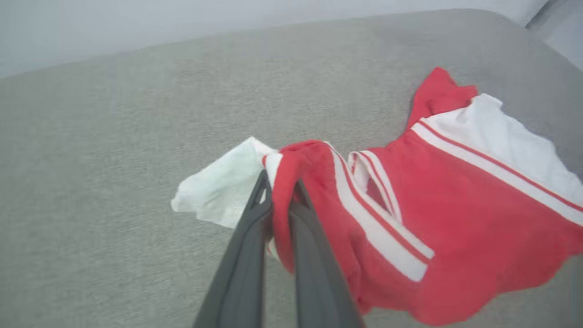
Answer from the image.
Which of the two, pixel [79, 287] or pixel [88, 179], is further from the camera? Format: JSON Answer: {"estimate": "pixel [88, 179]"}
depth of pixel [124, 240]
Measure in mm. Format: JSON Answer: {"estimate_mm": 181}
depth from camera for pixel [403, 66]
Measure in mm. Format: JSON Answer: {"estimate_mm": 309}
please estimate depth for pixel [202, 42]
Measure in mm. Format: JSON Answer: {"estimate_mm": 335}
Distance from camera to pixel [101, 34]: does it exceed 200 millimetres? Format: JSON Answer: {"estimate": true}
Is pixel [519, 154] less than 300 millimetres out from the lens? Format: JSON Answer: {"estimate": true}
